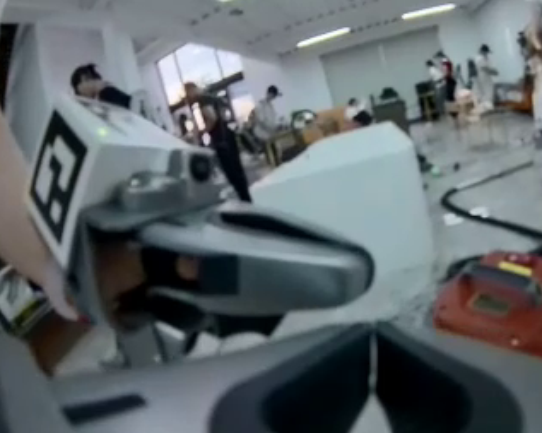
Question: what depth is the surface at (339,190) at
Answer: 104.2 centimetres

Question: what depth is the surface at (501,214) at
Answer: 101.3 centimetres

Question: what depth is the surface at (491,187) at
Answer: 131.3 centimetres

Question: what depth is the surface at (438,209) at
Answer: 141.4 centimetres

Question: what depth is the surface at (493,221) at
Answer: 100.6 centimetres

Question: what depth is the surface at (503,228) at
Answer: 93.0 centimetres

